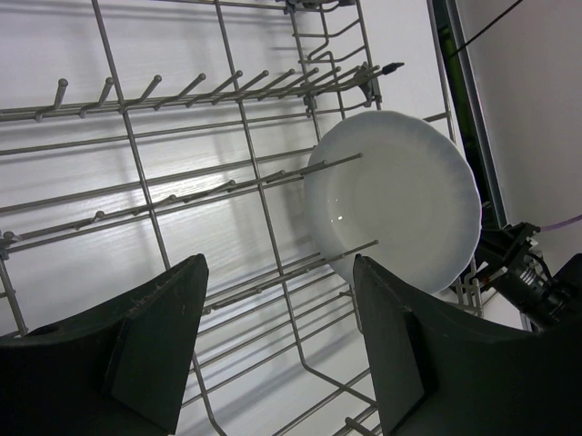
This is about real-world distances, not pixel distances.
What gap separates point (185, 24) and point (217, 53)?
0.04m

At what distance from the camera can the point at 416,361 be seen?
7.4 centimetres

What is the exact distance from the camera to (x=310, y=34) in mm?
417

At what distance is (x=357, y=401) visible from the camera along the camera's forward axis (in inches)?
18.46

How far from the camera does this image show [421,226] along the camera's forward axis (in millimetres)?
330

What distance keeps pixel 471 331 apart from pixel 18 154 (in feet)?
1.06

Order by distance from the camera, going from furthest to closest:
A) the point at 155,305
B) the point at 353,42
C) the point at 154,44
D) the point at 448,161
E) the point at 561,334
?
the point at 353,42 → the point at 154,44 → the point at 448,161 → the point at 155,305 → the point at 561,334

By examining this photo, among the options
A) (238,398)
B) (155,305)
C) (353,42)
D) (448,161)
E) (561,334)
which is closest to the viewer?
(561,334)

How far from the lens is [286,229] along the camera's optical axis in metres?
0.41

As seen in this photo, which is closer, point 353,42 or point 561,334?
point 561,334

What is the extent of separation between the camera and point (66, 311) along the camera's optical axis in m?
0.29

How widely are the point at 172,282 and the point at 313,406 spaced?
0.39 m

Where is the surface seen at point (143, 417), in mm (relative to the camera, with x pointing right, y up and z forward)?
(-37, -49, 86)

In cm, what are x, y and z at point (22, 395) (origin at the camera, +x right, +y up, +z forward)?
(-4.1, -2.7, 5.3)

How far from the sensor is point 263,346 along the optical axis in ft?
1.29

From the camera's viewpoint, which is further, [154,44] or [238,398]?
[238,398]

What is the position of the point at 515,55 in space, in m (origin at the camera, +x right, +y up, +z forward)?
(0.438, 0.324, 0.700)

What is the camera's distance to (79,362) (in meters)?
0.06

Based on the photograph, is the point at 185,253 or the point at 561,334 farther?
the point at 185,253

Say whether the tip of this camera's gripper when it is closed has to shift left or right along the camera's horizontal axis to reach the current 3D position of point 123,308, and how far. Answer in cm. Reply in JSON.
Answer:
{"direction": "left", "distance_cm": 3.6}

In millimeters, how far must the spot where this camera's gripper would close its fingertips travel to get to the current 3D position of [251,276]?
243

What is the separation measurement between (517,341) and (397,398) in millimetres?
55

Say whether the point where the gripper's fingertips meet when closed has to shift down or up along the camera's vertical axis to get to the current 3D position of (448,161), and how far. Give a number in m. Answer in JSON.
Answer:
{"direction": "up", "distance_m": 0.065}

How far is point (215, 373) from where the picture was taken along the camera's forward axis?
362 millimetres

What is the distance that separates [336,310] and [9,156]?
0.36 meters

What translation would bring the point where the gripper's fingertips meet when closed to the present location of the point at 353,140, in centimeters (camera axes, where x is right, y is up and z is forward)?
(6.2, 9.2, 18.5)
